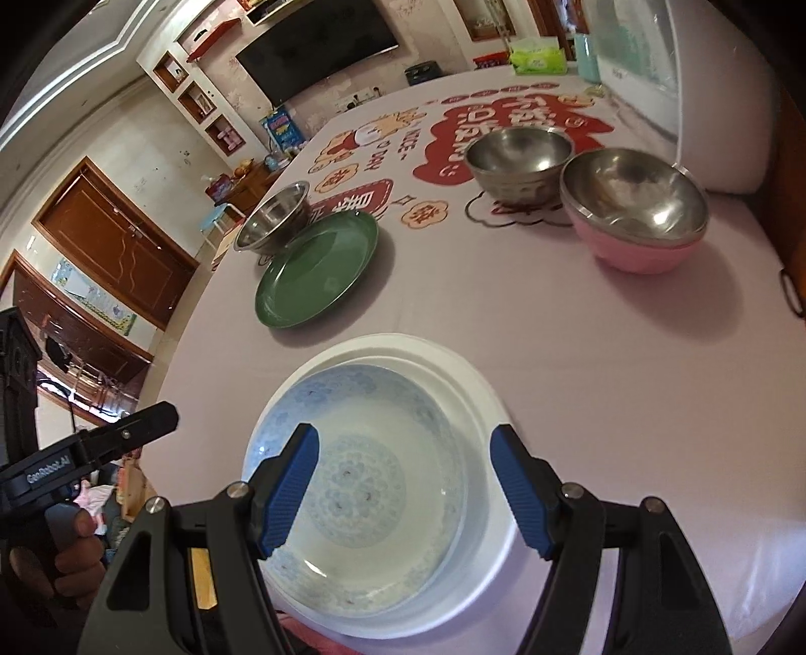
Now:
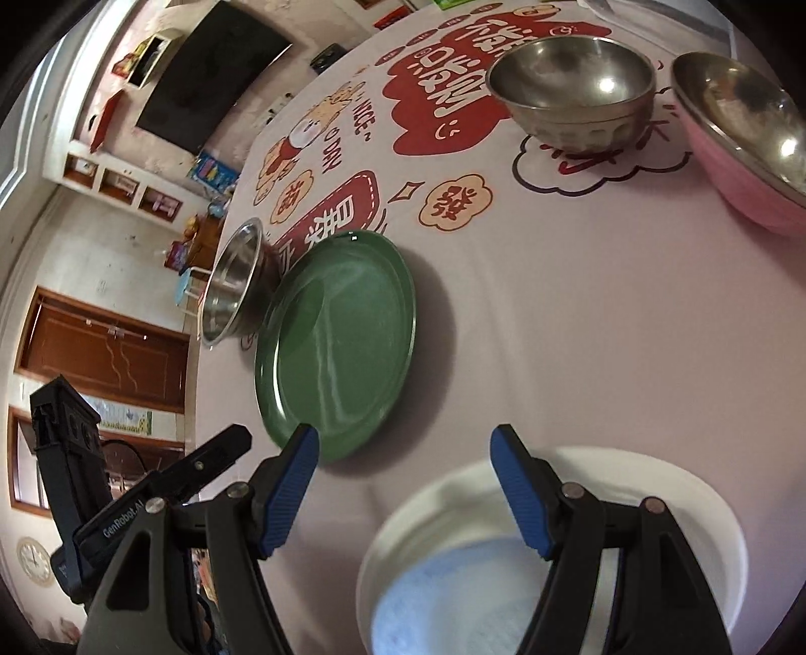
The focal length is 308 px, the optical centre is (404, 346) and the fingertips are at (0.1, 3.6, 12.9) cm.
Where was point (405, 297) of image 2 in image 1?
[367, 255]
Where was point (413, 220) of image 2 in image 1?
[398, 217]
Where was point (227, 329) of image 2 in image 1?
[255, 245]
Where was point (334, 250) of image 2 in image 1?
[344, 219]
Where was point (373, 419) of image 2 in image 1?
[312, 315]
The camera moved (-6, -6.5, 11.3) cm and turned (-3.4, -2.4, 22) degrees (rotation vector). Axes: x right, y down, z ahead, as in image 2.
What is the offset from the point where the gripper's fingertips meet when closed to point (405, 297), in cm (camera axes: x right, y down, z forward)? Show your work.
Match in image 1: (367, 255)
Lens distortion: small
Corrected for the turn = (367, 255) rotated by (3.4, 2.4, -22) degrees = (344, 254)
Shift in x = 344 − 405 = -61 px
Pixels from centre = 344 − 404 = -60 px
Depth = (focal length × move right − pixels from centre × move ahead) ÷ shift = (308 × (-6) − (-60) × 11.3) ÷ (-61) = (-1848 − (-678)) ÷ (-61) = -1170 ÷ (-61) = 19.2 cm
Right of the camera = (x − centre x) × depth ÷ focal length = (405 − 404) × 19.2 ÷ 308 = 0.1 cm
Down from the camera = (y − centre y) × depth ÷ focal length = (297 − 346) × 19.2 ÷ 308 = -3.1 cm
From the fingertips = (right, down, depth) − fingertips = (0.1, -3.1, 19.2) − (0.1, 3.6, 12.9) = (0.0, -6.7, 6.3) cm
Between the fingers? no
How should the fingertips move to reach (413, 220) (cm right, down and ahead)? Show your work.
Match in image 1: (398, 217)
Lens distortion: too large to triangulate
Depth by eye ≈ 21.6 cm
Right of the camera ≈ 0.7 cm
Down from the camera ≈ -9.4 cm
From the fingertips = (right, down, depth) − fingertips = (0.7, -9.4, 21.6) − (0.1, 3.6, 12.9) = (0.6, -13.0, 8.7) cm
Between the fingers? no
